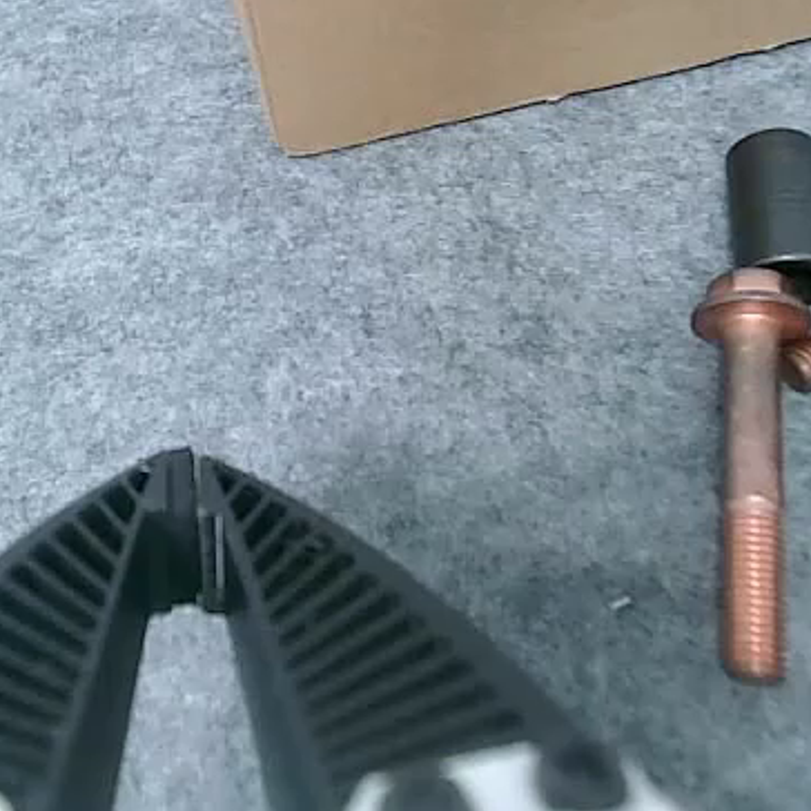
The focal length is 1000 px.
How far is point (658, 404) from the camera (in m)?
0.20
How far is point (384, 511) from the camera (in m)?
0.19
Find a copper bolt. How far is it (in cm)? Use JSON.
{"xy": [747, 313], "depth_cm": 18.8}
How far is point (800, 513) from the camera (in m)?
0.18
